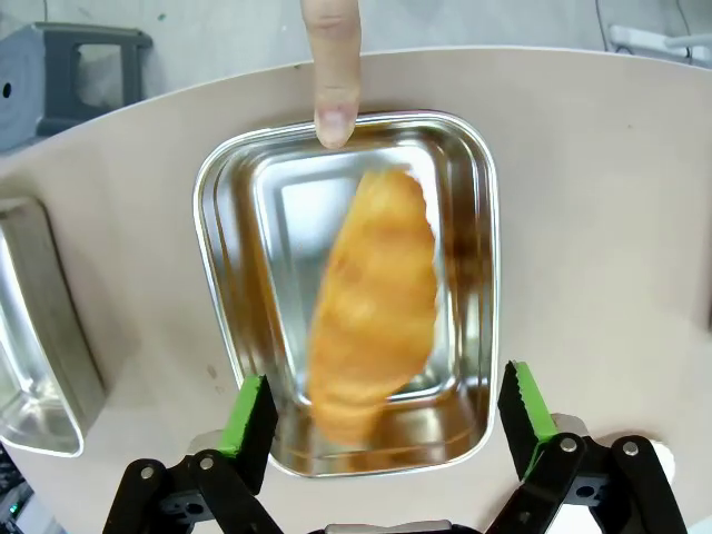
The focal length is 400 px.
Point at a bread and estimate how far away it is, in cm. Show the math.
Pixel: (373, 302)
Edges: (319, 293), (434, 323)
Size in pixels = sqrt((434 - 319)^2 + (323 - 293)^2) = 119 px
Real size: about 5.3 cm
Distance from the camera = focal length * real size / size in pixels = 400 * 5.3 / 119 = 17.8 cm
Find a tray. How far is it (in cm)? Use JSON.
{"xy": [486, 223], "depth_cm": 16.7}
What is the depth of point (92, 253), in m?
0.22
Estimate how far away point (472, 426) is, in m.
0.21
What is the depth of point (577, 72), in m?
0.19
